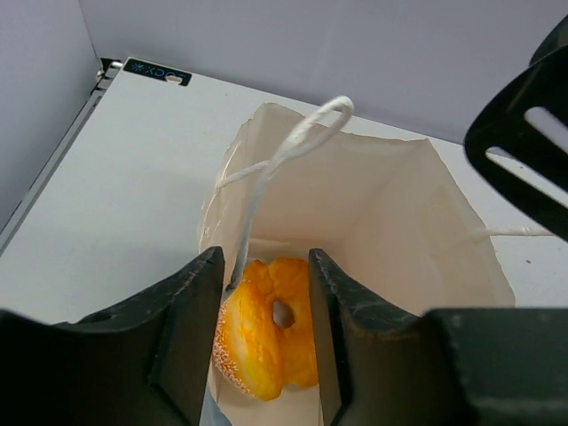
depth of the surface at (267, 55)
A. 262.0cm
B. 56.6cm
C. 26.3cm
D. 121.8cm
B.

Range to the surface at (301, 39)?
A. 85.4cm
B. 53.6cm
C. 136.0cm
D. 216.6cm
B.

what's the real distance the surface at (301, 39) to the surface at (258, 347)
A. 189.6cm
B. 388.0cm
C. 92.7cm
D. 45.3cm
D.

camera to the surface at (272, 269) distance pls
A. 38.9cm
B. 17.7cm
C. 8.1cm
A.

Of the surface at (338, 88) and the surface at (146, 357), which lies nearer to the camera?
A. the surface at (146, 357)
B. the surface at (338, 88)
A.

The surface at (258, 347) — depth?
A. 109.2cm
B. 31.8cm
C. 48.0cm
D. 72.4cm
B.

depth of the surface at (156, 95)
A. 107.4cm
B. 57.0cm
B.

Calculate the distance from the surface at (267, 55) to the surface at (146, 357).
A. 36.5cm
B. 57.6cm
B.

